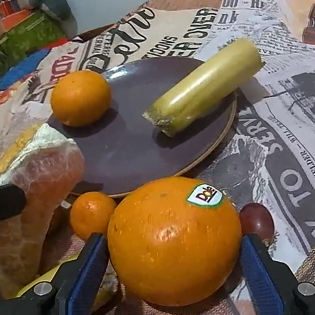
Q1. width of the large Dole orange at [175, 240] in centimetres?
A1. 6.1 centimetres

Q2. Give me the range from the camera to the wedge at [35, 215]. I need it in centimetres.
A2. 14.3 centimetres

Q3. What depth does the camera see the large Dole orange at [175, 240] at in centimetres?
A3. 9.9 centimetres

